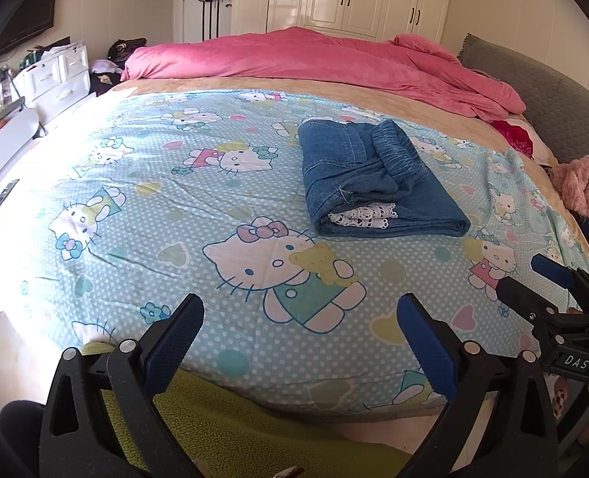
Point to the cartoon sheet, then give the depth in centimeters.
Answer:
[221, 202], 23.7 centimeters

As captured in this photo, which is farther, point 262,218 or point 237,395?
point 262,218

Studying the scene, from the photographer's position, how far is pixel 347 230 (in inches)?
8.62

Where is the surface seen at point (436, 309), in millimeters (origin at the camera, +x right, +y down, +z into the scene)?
(123, 63, 175)

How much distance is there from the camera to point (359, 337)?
0.532 ft

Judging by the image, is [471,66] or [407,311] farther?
[471,66]

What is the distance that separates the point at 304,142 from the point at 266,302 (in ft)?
0.591

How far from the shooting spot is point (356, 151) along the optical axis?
0.232 metres

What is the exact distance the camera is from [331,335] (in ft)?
0.532

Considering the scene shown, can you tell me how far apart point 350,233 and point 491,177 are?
0.372m

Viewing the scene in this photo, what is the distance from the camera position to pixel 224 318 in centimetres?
16.1

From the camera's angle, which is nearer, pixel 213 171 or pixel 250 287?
pixel 250 287

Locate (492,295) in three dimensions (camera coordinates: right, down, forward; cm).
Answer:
(20.4, 6.1, 17.9)

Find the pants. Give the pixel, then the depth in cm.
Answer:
(377,182), 20.3 cm

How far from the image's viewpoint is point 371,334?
16.4 cm

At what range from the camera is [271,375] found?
14.5 cm

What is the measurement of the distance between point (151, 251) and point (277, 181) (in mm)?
158

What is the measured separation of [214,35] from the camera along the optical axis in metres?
2.142

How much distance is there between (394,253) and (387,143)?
0.132m
